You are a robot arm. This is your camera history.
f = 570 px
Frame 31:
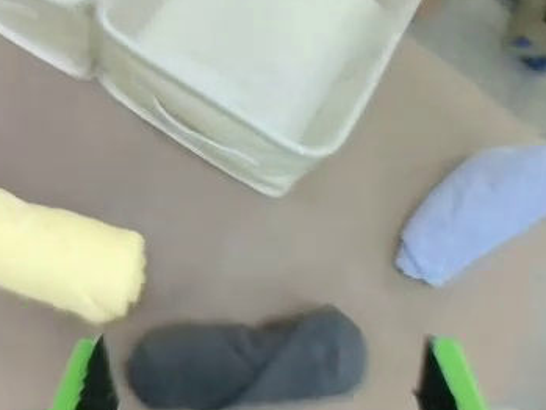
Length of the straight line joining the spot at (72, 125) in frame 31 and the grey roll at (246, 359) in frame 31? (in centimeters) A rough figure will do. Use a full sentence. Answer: Between the spot at (72, 125) in frame 31 and the grey roll at (246, 359) in frame 31, the distance is 27 cm.
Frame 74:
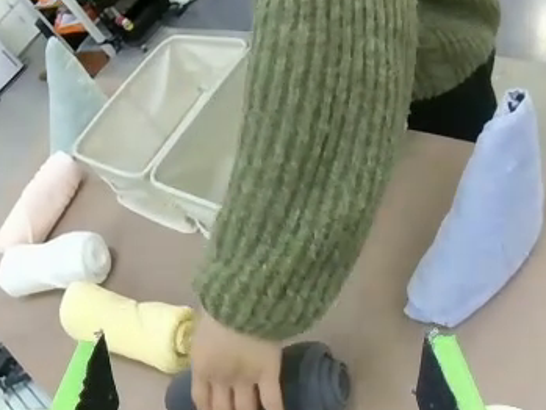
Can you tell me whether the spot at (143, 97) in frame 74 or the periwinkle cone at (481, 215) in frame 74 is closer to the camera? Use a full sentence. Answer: Measured from the camera, the closer of the spot at (143, 97) in frame 74 and the periwinkle cone at (481, 215) in frame 74 is the periwinkle cone at (481, 215) in frame 74.
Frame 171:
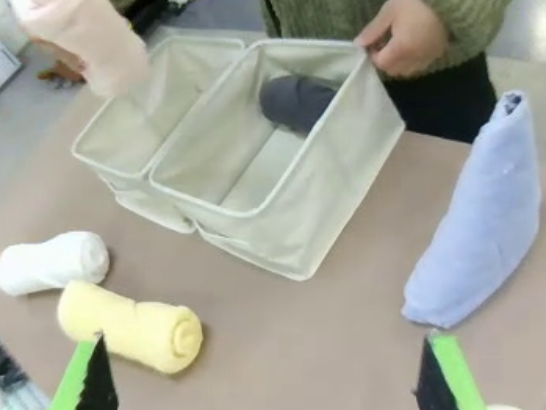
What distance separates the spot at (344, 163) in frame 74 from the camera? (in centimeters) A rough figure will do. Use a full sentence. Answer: In camera coordinates, the spot at (344, 163) in frame 74 has a depth of 37 cm.
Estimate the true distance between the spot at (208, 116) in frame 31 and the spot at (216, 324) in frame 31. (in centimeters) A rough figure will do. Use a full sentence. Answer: Taking depth into account, the spot at (208, 116) in frame 31 and the spot at (216, 324) in frame 31 are 20 cm apart.
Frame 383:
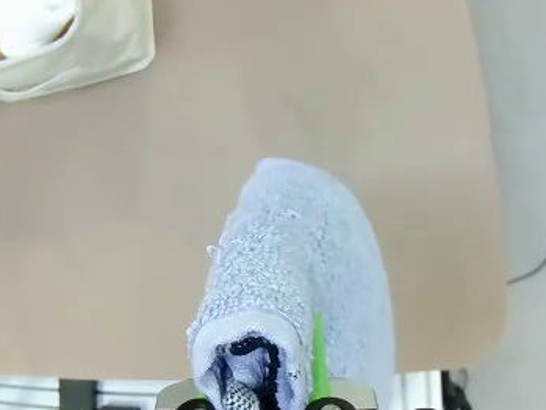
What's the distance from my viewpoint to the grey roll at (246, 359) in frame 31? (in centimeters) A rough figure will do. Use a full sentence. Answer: The grey roll at (246, 359) in frame 31 appears at a camera distance of 45 cm.
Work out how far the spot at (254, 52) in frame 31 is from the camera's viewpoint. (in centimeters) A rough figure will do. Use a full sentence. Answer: Judging by eye, the spot at (254, 52) in frame 31 is 58 cm from the camera.
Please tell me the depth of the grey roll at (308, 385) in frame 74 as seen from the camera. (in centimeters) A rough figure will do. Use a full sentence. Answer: The distance between the lens and the grey roll at (308, 385) in frame 74 is 54 cm.
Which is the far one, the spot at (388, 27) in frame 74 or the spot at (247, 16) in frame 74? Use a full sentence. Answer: Of the two, the spot at (388, 27) in frame 74 and the spot at (247, 16) in frame 74, the farther is the spot at (247, 16) in frame 74.
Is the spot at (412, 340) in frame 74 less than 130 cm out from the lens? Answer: Yes.
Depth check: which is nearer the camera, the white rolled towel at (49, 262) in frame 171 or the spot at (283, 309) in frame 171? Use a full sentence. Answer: Of the white rolled towel at (49, 262) in frame 171 and the spot at (283, 309) in frame 171, the one in front from the camera's view is the spot at (283, 309) in frame 171.
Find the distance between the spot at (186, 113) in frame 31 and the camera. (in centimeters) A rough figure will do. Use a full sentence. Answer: The distance from the camera to the spot at (186, 113) in frame 31 is 46 cm.
